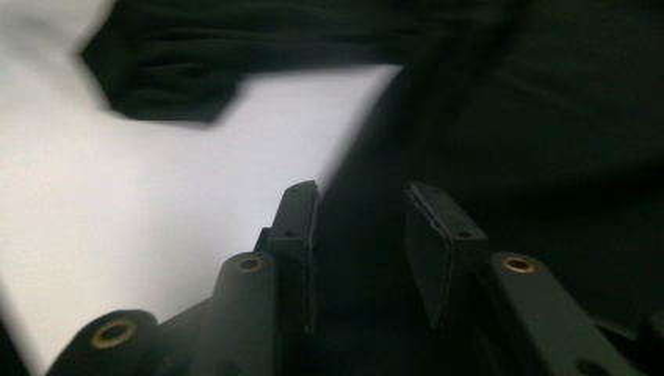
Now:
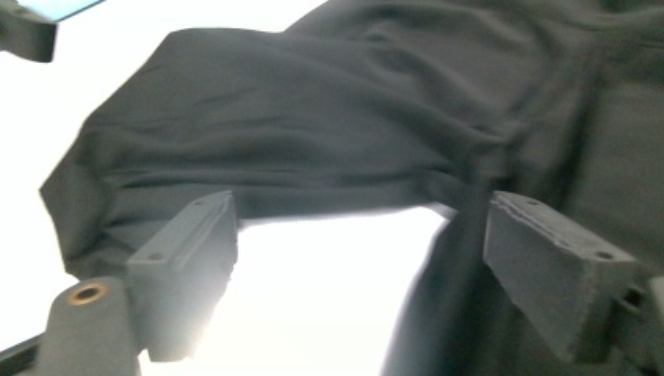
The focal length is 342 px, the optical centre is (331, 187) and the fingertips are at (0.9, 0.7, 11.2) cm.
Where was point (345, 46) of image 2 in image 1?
out of view
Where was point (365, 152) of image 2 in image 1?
[350, 19]
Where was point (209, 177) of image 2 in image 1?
[220, 34]
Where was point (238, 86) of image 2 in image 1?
out of view
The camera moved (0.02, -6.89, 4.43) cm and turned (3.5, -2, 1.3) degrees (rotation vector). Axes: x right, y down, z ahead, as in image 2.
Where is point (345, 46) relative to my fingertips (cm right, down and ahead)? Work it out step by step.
In image 1: out of view, so can't triangulate
Estimated depth: about 21.6 cm
Right of the camera = (x - centre x) * depth / focal length = (345 - 331) * 21.6 / 342 = 0.9 cm
Down from the camera = (y - centre y) * depth / focal length = (46 - 187) * 21.6 / 342 = -8.9 cm
Offset = (right, down, depth) - fingertips = (0.9, -8.9, 21.6) - (0.9, 0.7, 11.2) = (0.0, -9.6, 10.4) cm
Between the fingers? no
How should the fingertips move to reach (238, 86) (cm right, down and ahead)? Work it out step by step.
In image 1: out of view, so can't triangulate
Estimated depth: about 20.1 cm
Right of the camera = (x - centre x) * depth / focal length = (238 - 331) * 20.1 / 342 = -5.5 cm
Down from the camera = (y - centre y) * depth / focal length = (86 - 187) * 20.1 / 342 = -5.9 cm
Offset = (right, down, depth) - fingertips = (-5.5, -5.9, 20.1) - (0.9, 0.7, 11.2) = (-6.4, -6.6, 8.9) cm
Between the fingers? no
